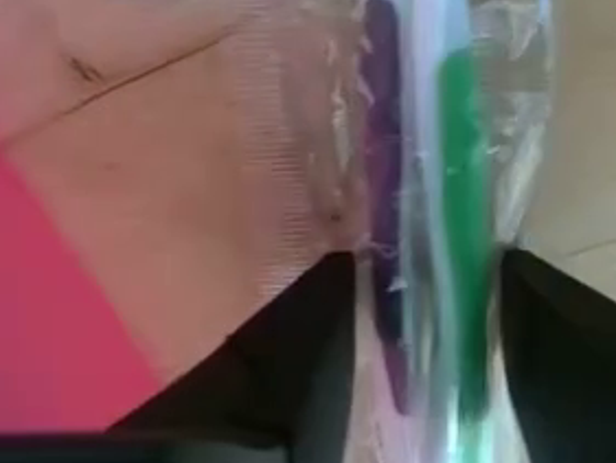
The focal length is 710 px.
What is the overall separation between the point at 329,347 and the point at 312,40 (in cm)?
4.2

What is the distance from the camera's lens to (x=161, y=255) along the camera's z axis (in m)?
0.118

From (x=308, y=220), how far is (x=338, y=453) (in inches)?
1.36

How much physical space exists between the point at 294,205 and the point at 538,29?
4.3cm

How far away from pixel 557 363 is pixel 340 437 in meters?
0.029

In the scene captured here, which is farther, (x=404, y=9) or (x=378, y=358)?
(x=378, y=358)

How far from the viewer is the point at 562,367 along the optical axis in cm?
8.0

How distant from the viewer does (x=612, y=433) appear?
6.8 centimetres

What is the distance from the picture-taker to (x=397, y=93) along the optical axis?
94mm

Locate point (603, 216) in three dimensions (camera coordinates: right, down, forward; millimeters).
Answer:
(43, -2, 101)

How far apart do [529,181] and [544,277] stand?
0.048ft

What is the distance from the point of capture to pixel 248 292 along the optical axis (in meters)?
0.117

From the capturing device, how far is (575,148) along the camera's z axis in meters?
0.097

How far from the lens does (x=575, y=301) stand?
0.277 feet

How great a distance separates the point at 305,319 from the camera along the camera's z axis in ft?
0.270

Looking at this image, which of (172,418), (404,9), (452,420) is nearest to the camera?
(172,418)

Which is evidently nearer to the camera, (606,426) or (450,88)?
(606,426)

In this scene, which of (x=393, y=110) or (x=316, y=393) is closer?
(x=316, y=393)

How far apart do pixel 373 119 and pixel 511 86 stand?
0.019 meters

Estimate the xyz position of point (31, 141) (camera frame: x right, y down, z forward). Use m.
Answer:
(-0.042, -0.014, 0.113)

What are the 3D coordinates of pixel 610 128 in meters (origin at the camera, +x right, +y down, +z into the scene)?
(0.042, -0.014, 0.095)

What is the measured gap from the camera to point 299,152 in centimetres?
10.4

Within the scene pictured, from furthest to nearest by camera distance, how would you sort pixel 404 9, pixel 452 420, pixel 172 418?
pixel 452 420, pixel 404 9, pixel 172 418
